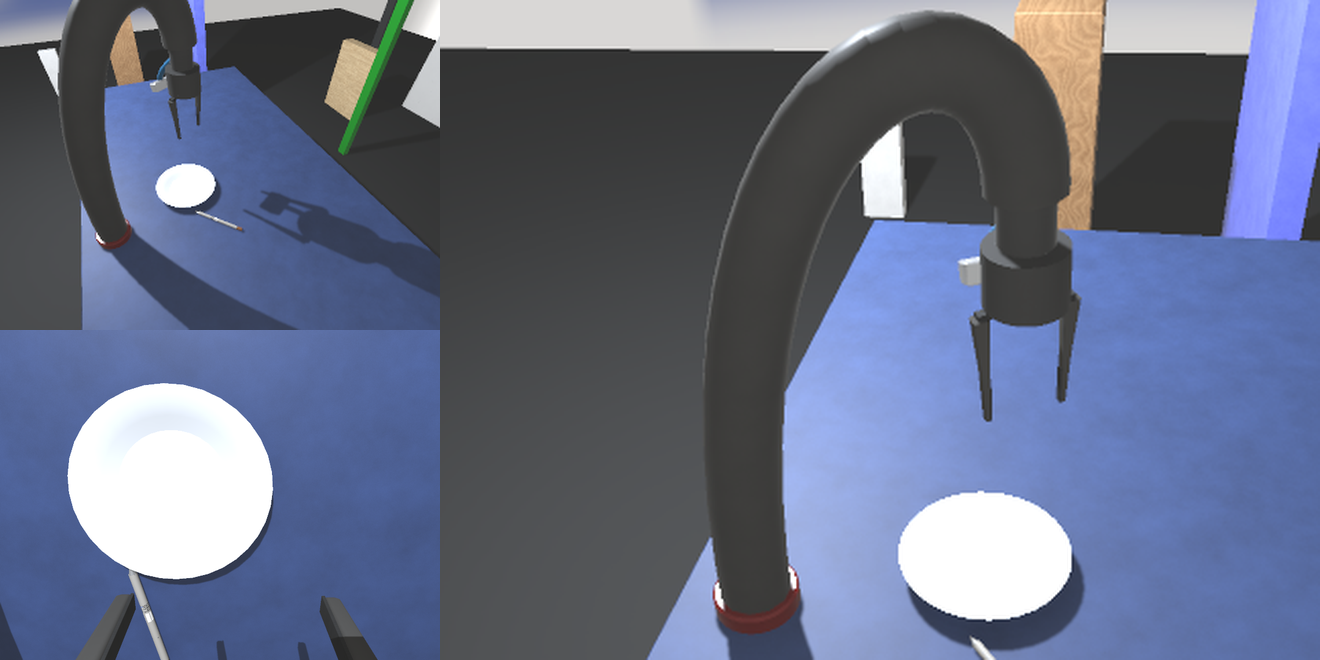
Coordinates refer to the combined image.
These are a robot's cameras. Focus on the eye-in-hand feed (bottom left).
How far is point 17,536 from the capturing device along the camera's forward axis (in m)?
0.325

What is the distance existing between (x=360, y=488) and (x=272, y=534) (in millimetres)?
95

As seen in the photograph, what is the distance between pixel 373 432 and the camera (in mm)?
292

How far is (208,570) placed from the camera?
31.3 centimetres

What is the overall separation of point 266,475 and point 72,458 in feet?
0.557

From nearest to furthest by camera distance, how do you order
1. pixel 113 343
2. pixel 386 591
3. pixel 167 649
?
pixel 113 343, pixel 386 591, pixel 167 649

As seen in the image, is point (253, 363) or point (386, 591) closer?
point (253, 363)

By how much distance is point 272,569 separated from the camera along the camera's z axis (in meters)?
0.338

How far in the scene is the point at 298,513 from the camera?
12.49 inches

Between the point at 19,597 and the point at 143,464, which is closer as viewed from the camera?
the point at 143,464

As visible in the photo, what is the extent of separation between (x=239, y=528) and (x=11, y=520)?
22.7 centimetres

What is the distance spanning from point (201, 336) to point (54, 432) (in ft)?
0.514

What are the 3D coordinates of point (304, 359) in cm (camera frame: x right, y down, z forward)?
(7.2, -11.5, 27.2)

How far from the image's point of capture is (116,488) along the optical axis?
30.3 cm

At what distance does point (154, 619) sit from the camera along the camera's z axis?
1.161 ft

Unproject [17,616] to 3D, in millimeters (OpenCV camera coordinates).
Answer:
(-226, 135, 356)

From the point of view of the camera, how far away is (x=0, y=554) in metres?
0.331
